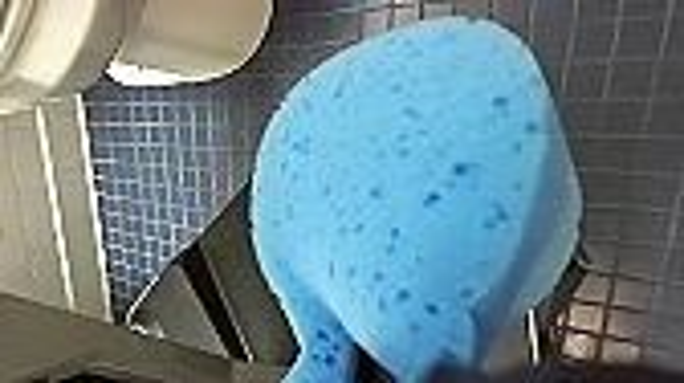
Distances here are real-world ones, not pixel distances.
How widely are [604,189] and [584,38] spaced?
0.218 meters

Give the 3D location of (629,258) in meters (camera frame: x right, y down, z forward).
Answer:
(0.444, 0.096, 0.528)

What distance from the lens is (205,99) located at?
2.684 feet

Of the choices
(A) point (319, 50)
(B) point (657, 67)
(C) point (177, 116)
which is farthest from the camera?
(C) point (177, 116)

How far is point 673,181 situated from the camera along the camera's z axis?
48.6 centimetres

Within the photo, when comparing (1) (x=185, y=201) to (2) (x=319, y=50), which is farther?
(1) (x=185, y=201)

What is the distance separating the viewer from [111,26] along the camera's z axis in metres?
0.418

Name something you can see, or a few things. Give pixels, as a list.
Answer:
- soft bright blue sponge [417, 193]

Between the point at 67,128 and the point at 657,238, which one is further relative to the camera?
the point at 67,128

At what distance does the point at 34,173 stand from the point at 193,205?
0.462 m

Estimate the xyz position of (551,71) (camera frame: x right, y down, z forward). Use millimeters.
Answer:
(321, -181, 518)

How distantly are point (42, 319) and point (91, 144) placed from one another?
95.0 centimetres

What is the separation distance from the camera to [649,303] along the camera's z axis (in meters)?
0.529

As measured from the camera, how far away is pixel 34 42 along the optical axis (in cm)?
37.1

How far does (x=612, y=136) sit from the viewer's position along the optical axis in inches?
19.85

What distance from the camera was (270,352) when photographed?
0.509 m

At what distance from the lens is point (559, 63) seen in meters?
0.512

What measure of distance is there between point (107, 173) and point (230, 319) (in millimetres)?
735
